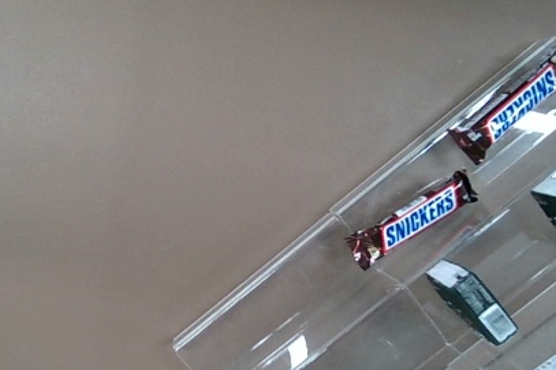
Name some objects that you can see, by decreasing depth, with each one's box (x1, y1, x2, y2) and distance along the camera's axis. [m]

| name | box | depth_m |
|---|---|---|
| Snickers candy bar | [346, 171, 477, 270] | 0.527 |
| small black box | [426, 261, 518, 345] | 0.466 |

